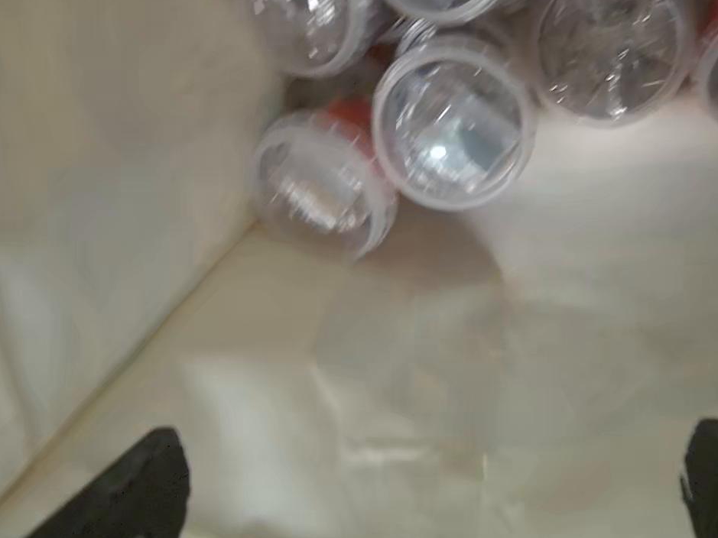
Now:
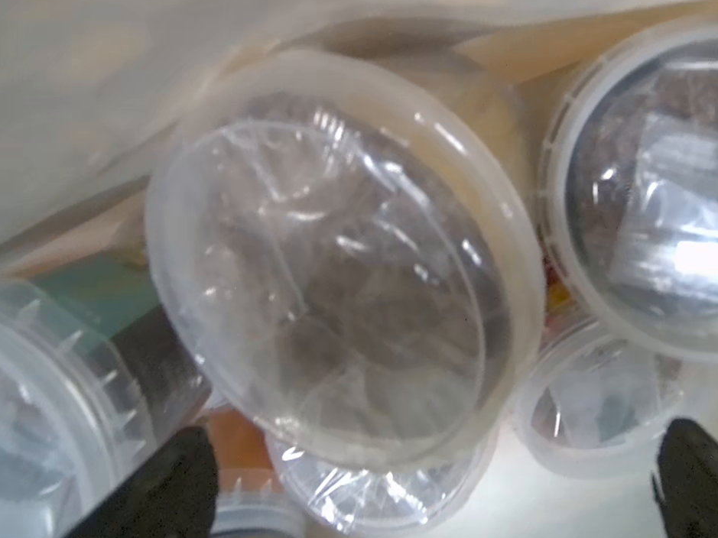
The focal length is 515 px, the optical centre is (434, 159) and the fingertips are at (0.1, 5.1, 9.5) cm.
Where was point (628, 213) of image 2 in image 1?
out of view
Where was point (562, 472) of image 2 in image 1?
out of view
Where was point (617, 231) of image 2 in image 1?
out of view
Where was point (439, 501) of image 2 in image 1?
[623, 109]
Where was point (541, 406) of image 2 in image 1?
out of view
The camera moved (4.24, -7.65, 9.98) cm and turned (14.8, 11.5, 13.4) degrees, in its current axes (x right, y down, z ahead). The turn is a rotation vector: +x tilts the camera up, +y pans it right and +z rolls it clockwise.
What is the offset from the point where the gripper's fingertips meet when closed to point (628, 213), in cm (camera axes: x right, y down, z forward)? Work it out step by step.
Match in image 1: out of view, so can't triangulate
Estimated depth ≈ 12.2 cm
Right of the camera = (x - centre x) × depth / focal length = (628 - 434) × 12.2 / 515 = 4.6 cm
Down from the camera = (y - centre y) × depth / focal length = (213 - 159) × 12.2 / 515 = 1.3 cm
From the fingertips = (right, down, depth) - fingertips = (4.6, 1.3, 12.2) - (0.1, 5.1, 9.5) = (4.5, -3.8, 2.7) cm
Would closing now pinch that exact spot? no
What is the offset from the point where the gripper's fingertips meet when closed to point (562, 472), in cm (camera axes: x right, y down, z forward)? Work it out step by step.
Match in image 1: out of view, so can't triangulate
Estimated depth ≈ 17.2 cm
Right of the camera ≈ 4.3 cm
Down from the camera ≈ 9.8 cm
From the fingertips = (right, down, depth) - fingertips = (4.3, 9.8, 17.2) - (0.1, 5.1, 9.5) = (4.2, 4.7, 7.7) cm
Would closing now pinch that exact spot? no
